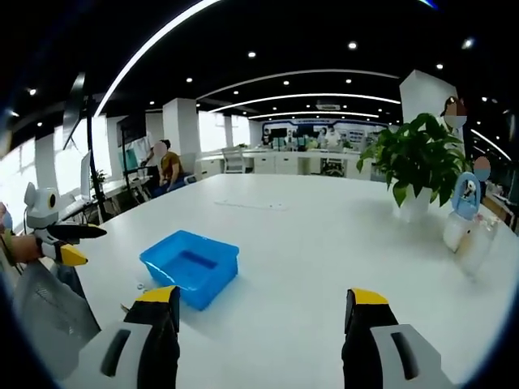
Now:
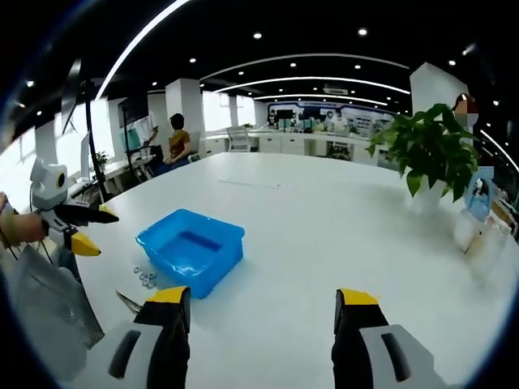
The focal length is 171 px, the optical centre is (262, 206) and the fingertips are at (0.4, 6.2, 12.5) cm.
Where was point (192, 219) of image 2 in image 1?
[191, 239]
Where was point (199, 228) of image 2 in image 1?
[198, 248]
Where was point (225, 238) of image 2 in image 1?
[221, 256]
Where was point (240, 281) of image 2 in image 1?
[236, 295]
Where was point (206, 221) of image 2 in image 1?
[203, 241]
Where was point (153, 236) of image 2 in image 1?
[155, 255]
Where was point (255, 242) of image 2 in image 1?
[250, 261]
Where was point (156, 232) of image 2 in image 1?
[157, 251]
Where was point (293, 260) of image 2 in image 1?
[284, 274]
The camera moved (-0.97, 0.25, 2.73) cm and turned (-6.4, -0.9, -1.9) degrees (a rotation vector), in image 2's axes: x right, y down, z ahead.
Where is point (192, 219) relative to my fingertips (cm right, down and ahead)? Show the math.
Match in image 1: (191, 239)
Lens distortion: small
Without the rotation = (191, 239) rotated by (6.4, 0.9, 1.9) degrees = (194, 217)
Shift in x = 194 - 192 = 2 px, too small to triangulate
Depth by eye ≈ 31.3 cm
Right of the camera ≈ -13.5 cm
Down from the camera ≈ 2.5 cm
Offset = (right, down, depth) - fingertips = (-13.5, 2.5, 31.3) - (0.4, 6.2, 12.5) = (-13.9, -3.7, 18.8) cm
Between the fingers? no
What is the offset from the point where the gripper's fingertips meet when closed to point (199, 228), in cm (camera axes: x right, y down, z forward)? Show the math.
Match in image 1: (198, 248)
Lens distortion: small
Without the rotation = (198, 248) rotated by (6.4, 0.9, 1.9) degrees = (201, 226)
Shift in x = 201 - 199 = 2 px, too small to triangulate
Depth by eye ≈ 31.1 cm
Right of the camera ≈ -11.9 cm
Down from the camera ≈ 4.4 cm
Offset = (right, down, depth) - fingertips = (-11.9, 4.4, 31.1) - (0.4, 6.2, 12.5) = (-12.3, -1.8, 18.6) cm
Between the fingers? no
